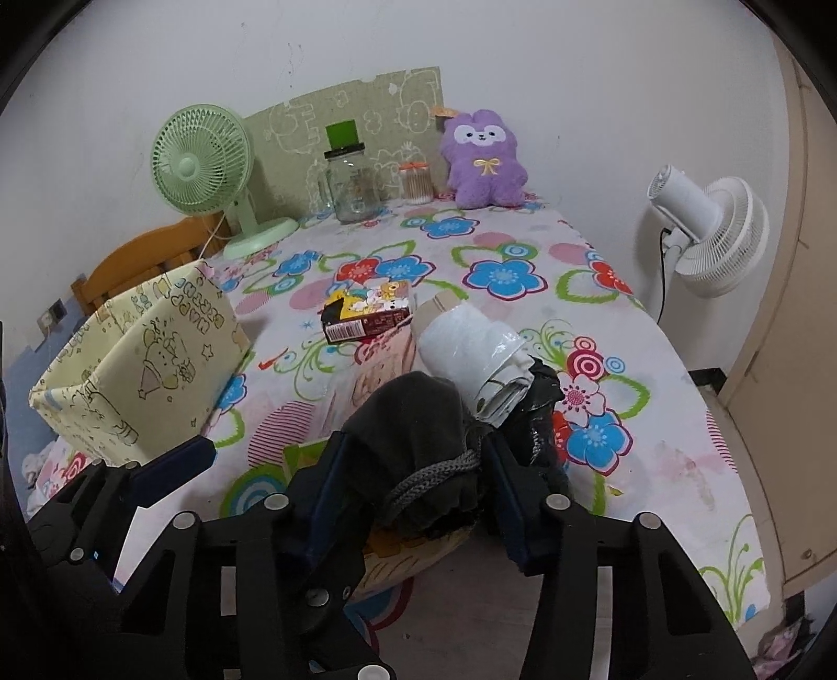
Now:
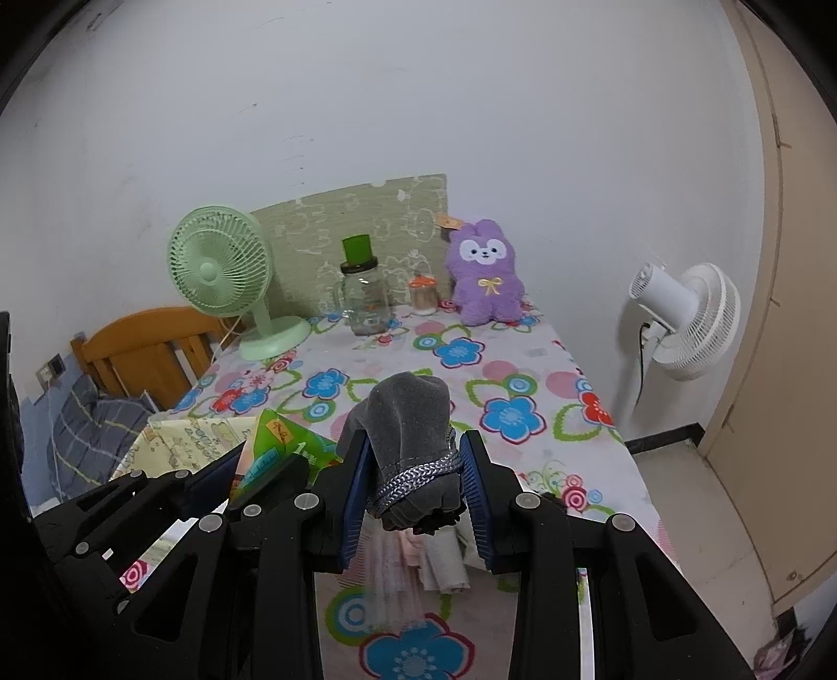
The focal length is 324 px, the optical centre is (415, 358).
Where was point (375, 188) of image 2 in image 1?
[365, 83]
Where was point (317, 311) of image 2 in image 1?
[308, 212]
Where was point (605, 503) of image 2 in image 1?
[630, 375]
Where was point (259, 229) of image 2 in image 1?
[239, 120]
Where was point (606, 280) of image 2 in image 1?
[621, 185]
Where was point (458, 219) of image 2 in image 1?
[454, 110]
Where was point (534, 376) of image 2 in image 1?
[534, 245]
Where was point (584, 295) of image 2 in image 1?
[597, 198]
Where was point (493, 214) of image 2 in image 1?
[493, 105]
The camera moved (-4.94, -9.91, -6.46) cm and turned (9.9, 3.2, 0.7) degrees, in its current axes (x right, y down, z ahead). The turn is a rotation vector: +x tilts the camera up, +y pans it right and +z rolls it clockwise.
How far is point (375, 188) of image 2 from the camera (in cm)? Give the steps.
Same point in image 1: (365, 83)
Lens distortion: too large to triangulate
Depth by eye ≈ 60.2 cm
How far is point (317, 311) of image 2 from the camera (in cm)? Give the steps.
Same point in image 1: (308, 212)
Lens distortion: too large to triangulate
Depth by eye ≈ 74.9 cm
